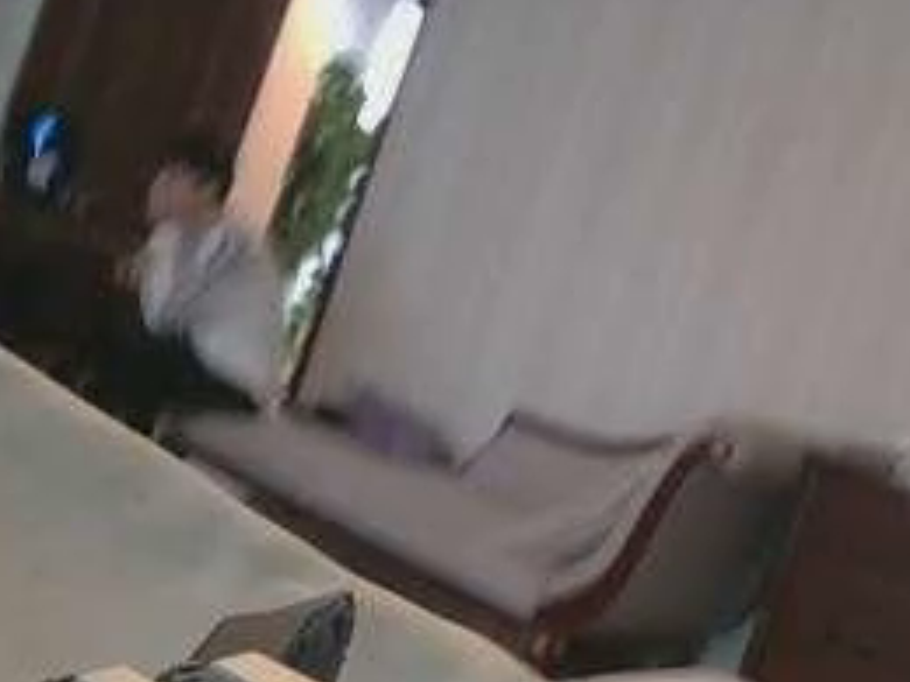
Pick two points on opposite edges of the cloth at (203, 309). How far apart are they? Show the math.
Real size ≈ 38.0 cm
Edge pixels: (145, 309), (281, 309)
Size in pixels = 281 - 145 = 136 px
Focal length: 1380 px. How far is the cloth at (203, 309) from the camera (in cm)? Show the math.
Distance = focal length * real size / size in pixels = 1380 * 38.0 / 136 = 385.6 cm
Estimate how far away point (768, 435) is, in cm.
320.6
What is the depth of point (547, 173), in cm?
447.4
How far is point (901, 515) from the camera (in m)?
3.12
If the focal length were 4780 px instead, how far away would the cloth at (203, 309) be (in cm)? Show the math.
Distance = focal length * real size / size in pixels = 4780 * 38.0 / 136 = 1335.6 cm
